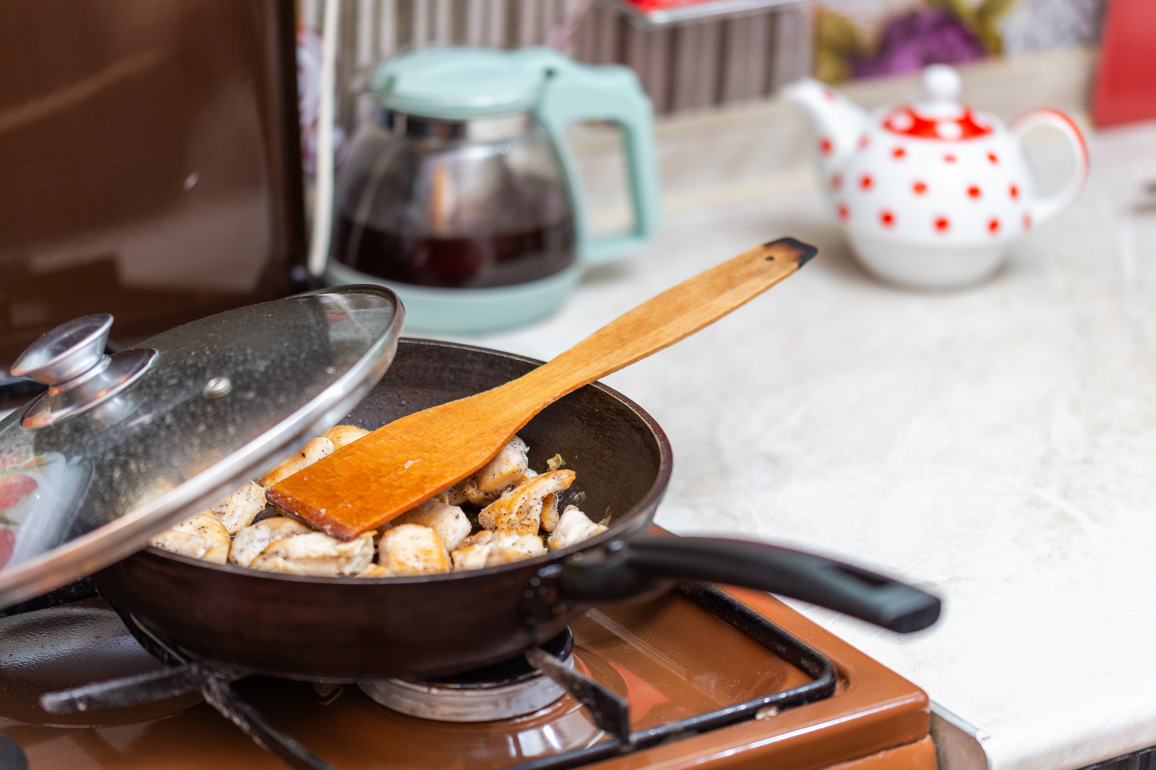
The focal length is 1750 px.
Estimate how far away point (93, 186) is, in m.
0.947
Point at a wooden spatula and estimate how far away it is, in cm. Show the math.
Pixel: (505, 409)
Edge pixels: (297, 515), (810, 247)
Size in the image = sqrt((810 - 297)^2 + (515 - 247)^2) = 579 px
Physical size: about 27.2 cm
Distance = focal length * physical size / size in the image = 1750 * 27.2 / 579 = 82.2 cm
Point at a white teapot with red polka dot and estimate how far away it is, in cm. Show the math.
Pixel: (931, 180)
Edge pixels: (787, 97), (1058, 213)
Size in the image = sqrt((1058 - 787)^2 + (213 - 97)^2) = 295 px
Physical size: about 19.8 cm
Distance = focal length * physical size / size in the image = 1750 * 19.8 / 295 = 117.5 cm
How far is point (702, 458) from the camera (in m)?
1.004
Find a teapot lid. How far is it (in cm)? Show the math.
Pixel: (458, 82)
Edge pixels: (372, 84), (543, 82)
Size in the image = sqrt((543 - 372)^2 + (84 - 82)^2) = 171 px
Physical size: about 10.5 cm
Distance = focal length * physical size / size in the image = 1750 * 10.5 / 171 = 107.5 cm
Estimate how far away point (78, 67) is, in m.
0.922
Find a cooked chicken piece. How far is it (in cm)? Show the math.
Pixel: (317, 555)
Edge pixels: (253, 559), (372, 552)
Size in the image = sqrt((372 - 253)^2 + (559 - 552)^2) = 119 px
Physical size: about 5.1 cm
Distance = focal length * physical size / size in the image = 1750 * 5.1 / 119 = 75.0 cm
